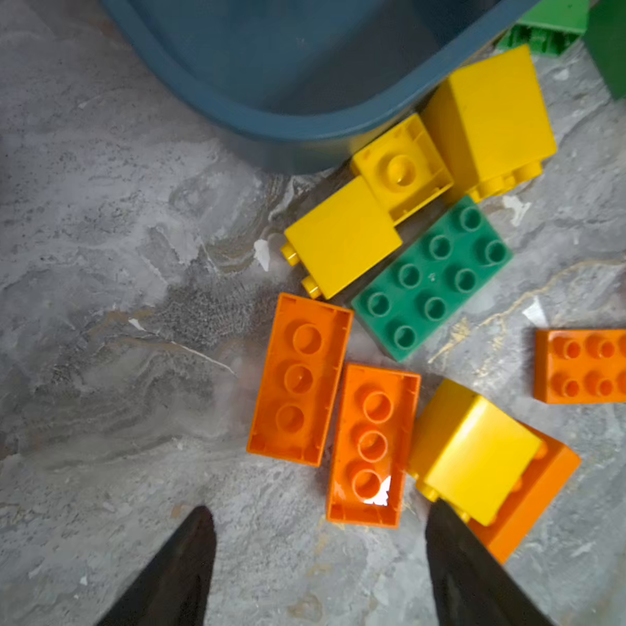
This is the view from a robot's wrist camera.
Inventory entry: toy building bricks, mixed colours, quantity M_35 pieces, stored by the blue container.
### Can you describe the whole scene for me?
Colourful toy building bricks are scattered on a grey, marbled surface, some of them upside down. A dark blue container stands at the top of the view, and two dark gripper fingers reach in from the bottom.

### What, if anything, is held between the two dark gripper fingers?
The gripper is not holding anything.

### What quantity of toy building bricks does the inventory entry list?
M_35 pieces

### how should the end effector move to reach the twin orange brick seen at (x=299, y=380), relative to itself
left 0.7 cm / up 0.0 cm / forward 6.2 cm

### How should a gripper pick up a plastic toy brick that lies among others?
Close gently on two opposite sides of the brick and lift straight up so its neighbours aren't knocked.

